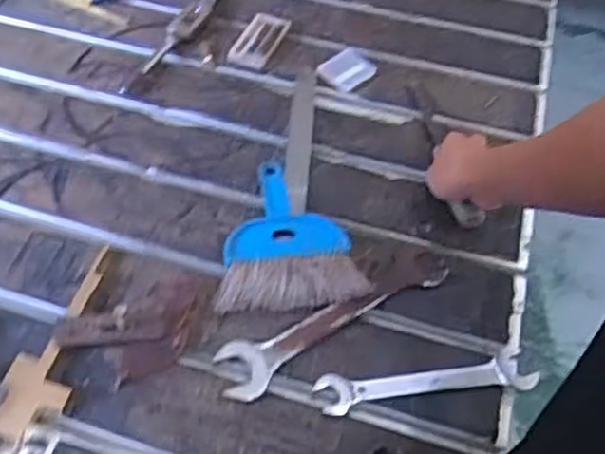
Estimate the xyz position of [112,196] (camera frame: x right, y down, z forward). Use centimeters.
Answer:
(-20.5, -3.3, 75.3)

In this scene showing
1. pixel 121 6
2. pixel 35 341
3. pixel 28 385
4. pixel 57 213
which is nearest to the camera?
pixel 28 385

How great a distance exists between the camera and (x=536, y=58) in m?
0.945

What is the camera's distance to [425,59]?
947mm

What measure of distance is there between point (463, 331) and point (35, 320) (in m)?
0.402

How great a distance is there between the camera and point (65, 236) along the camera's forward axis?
0.725 meters

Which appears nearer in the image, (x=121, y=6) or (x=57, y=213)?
(x=57, y=213)

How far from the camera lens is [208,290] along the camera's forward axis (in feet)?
2.231

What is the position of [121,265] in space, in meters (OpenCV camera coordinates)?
(-0.181, 0.038, 0.695)

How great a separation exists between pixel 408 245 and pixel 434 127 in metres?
0.189

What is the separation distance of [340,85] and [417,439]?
453 millimetres

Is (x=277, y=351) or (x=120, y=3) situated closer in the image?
(x=277, y=351)

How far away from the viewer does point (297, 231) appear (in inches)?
28.75

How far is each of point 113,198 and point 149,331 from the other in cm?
18.1

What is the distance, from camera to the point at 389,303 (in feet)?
2.265

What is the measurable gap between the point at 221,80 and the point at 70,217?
0.906 ft

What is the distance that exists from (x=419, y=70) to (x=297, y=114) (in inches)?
7.00

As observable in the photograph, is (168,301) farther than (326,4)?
No

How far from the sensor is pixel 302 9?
979mm

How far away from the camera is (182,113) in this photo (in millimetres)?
837

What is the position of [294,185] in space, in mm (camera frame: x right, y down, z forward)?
(-11, -45, 780)

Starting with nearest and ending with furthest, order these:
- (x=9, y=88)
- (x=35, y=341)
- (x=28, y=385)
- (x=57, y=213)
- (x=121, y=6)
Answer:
1. (x=28, y=385)
2. (x=35, y=341)
3. (x=57, y=213)
4. (x=9, y=88)
5. (x=121, y=6)

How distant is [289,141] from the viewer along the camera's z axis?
821mm
